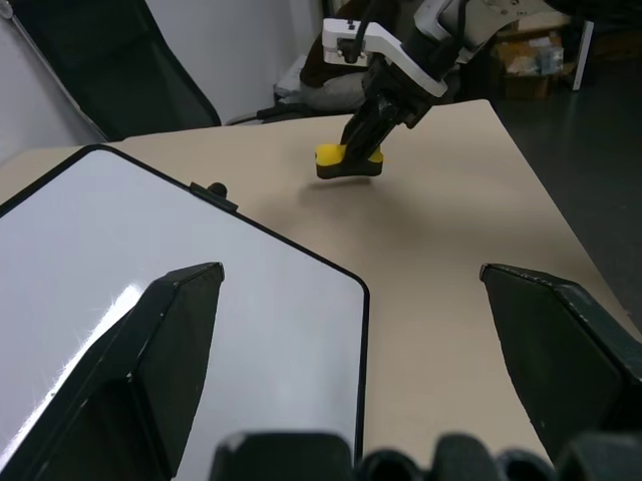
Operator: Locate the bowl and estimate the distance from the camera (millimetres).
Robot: no bowl in this image
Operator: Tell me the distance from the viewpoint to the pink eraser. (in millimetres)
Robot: can't see any pink eraser
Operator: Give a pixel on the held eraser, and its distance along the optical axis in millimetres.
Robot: <335, 169>, 415 mm
